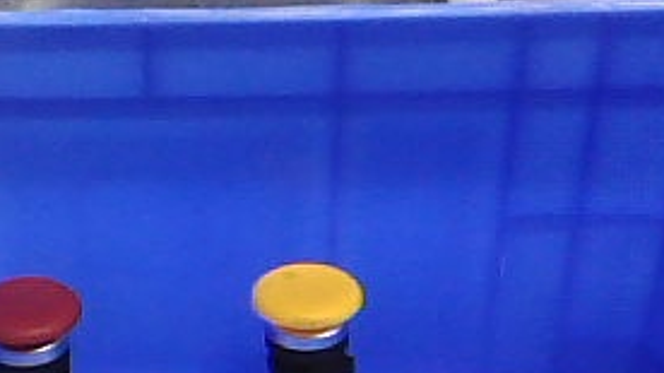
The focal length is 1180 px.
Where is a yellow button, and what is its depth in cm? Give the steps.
Position in the image: (301, 297)
Endpoints: (253, 298), (364, 298)
Apparent size = 364 − 253 = 111 px
Actual size ≈ 3.8 cm
Distance from the camera = focal length × actual size / apparent size = 1180 × 3.8 / 111 = 40.4 cm
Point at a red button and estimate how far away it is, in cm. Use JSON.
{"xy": [25, 314], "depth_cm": 40.9}
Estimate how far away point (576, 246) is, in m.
0.459
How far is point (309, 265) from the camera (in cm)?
42.4
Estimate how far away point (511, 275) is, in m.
0.465
